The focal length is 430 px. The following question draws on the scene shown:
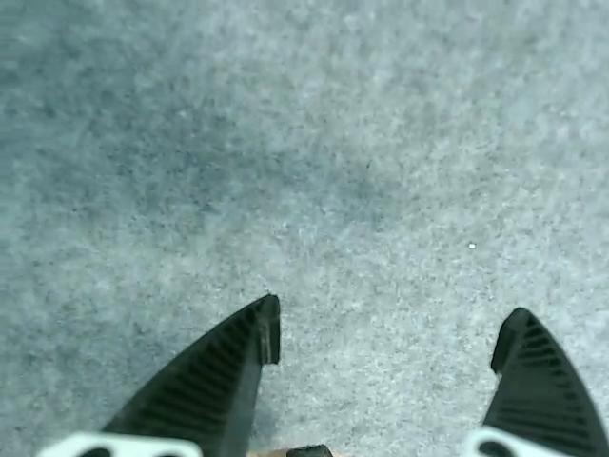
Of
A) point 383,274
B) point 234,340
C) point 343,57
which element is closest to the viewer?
point 234,340

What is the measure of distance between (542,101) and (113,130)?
14.9 centimetres

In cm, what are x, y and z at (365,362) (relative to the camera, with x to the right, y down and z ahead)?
(2.0, 5.4, 17.4)

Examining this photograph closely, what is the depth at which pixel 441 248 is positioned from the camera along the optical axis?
0.537 ft

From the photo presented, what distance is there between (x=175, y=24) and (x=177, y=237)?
0.072 meters

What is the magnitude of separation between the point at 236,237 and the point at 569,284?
0.431 ft

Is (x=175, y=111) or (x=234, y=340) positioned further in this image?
(x=175, y=111)

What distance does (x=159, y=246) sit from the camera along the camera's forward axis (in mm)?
158

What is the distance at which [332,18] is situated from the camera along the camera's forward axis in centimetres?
14.2

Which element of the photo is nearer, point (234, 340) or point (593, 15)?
point (234, 340)

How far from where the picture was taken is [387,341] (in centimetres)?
17.2

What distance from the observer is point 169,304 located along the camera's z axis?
0.164 meters

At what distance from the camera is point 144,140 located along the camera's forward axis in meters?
0.148

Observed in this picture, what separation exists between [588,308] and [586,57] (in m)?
0.096

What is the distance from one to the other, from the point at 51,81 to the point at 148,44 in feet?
0.114

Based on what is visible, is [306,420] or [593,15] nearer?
[593,15]

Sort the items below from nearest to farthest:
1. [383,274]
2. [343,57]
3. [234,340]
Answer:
[234,340] → [343,57] → [383,274]

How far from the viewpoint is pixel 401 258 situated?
0.537 ft

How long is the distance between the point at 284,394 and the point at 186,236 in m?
0.075

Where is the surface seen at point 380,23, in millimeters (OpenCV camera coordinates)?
(21, -68, 143)

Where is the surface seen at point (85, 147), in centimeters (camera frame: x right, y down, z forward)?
(-7.9, -2.8, 14.8)

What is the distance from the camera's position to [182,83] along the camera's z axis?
0.144 m

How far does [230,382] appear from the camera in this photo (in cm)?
9.3
